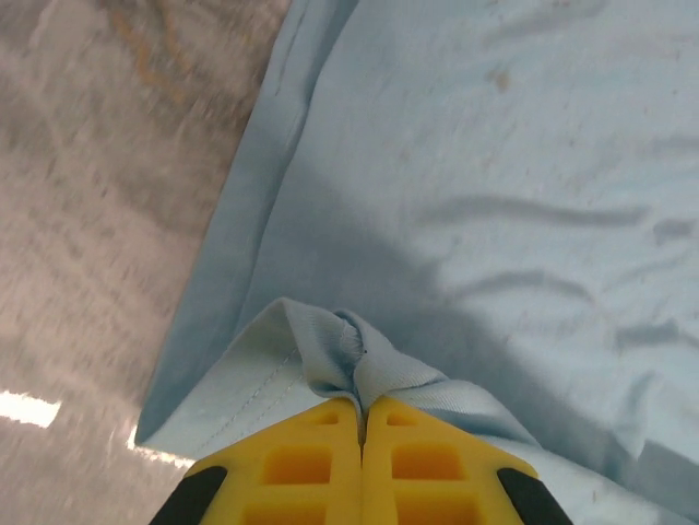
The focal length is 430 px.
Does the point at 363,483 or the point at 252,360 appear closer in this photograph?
the point at 363,483

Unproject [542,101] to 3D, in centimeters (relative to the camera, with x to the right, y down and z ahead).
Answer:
(7.5, -6.5, 17.0)

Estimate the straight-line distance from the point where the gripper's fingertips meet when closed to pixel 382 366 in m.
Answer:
0.016

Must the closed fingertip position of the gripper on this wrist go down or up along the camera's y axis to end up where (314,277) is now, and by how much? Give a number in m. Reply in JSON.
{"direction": "up", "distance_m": 0.030}

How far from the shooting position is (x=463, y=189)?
164 mm

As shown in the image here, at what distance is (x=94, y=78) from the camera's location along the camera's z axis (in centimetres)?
11.9

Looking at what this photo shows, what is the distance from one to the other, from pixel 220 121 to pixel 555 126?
0.131 m

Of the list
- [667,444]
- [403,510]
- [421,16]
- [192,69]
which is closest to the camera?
[403,510]

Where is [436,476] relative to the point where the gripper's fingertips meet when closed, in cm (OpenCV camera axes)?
(1.2, 0.1, -2.1)

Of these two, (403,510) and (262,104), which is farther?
(262,104)

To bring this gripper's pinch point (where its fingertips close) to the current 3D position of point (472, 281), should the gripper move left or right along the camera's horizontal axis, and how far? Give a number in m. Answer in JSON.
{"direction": "right", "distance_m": 0.046}

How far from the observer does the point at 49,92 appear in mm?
116

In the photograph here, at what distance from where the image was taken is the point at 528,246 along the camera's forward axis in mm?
178

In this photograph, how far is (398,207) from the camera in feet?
0.511

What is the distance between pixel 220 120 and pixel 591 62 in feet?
0.495

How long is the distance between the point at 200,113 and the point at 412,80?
7.3 cm

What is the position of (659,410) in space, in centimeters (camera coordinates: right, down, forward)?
(15.7, 7.6, 21.9)

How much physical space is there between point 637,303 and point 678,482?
4.38 inches

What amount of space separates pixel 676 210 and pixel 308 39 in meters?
0.189

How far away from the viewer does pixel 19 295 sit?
12.1cm

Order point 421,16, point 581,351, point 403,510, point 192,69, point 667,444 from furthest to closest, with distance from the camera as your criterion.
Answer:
point 667,444
point 581,351
point 421,16
point 192,69
point 403,510

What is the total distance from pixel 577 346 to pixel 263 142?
16.2cm

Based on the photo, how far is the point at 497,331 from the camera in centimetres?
17.9

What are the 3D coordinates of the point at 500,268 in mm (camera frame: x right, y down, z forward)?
(60, 2, 175)

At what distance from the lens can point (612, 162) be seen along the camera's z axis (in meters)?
0.187

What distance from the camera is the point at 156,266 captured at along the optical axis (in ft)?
0.433

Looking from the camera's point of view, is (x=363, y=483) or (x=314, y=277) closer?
(x=363, y=483)
